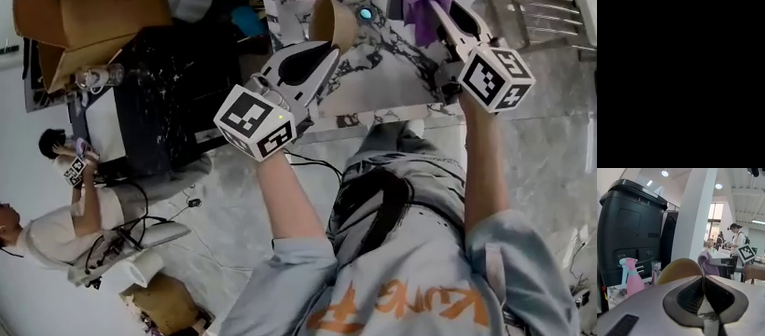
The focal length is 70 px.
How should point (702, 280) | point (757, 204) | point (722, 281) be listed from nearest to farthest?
point (722, 281)
point (702, 280)
point (757, 204)

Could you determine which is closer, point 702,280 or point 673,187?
point 702,280

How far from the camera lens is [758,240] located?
262.4 cm

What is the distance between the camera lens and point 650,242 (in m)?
0.604

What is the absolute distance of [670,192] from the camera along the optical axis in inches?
166.34

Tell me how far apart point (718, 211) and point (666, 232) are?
17.022 feet

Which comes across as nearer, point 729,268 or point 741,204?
point 729,268

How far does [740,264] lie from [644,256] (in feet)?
2.119

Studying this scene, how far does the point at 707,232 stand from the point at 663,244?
5.001m

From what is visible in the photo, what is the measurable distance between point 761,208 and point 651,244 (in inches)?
149.49

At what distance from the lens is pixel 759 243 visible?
2611mm

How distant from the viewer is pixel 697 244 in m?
0.608

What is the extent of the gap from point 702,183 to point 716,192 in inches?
198.08

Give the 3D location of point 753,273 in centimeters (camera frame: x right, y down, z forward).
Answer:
(25.2, 9.2, 15.9)

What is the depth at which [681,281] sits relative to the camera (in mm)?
95

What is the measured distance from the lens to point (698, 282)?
3.76 inches

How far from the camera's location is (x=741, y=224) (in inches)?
126.02

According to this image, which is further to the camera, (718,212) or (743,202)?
(718,212)

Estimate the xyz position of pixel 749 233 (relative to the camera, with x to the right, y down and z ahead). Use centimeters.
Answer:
(457.5, -117.6, 300.6)

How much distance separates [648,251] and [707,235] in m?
5.315

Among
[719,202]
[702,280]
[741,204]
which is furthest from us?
[719,202]

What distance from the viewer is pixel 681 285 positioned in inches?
3.23

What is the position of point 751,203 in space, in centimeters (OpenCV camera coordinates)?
(254.8, -185.1, 129.0)
